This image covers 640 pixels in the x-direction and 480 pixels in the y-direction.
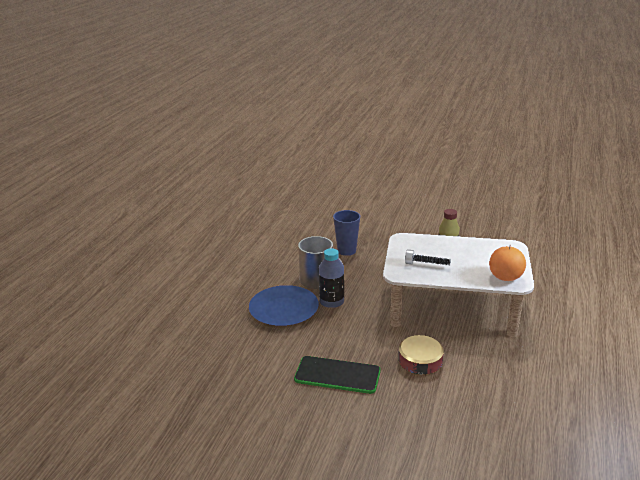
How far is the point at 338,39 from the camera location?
11.931 ft

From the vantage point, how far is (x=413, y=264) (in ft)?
4.627

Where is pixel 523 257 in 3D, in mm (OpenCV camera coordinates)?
(396, 34, 1322)

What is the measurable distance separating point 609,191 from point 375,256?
77.6 centimetres

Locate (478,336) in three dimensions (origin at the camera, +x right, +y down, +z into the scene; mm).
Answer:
(323, 197, 1385)

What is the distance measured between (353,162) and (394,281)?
889 mm

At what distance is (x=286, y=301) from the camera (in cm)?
150.0

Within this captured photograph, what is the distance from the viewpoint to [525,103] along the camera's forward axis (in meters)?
2.654

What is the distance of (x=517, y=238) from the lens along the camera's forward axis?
1.731 meters

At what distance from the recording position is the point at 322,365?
4.275 ft

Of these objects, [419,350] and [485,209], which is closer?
[419,350]

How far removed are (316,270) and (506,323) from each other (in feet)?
1.392

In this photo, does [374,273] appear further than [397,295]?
Yes

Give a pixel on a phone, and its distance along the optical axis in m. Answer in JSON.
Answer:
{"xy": [338, 374], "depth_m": 1.280}

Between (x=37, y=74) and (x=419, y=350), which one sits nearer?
(x=419, y=350)

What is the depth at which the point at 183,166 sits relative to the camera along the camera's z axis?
2.180 m

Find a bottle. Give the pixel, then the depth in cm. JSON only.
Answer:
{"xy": [331, 280], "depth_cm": 144.8}

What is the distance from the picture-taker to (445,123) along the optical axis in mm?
2476

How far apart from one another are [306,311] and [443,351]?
31.4 cm
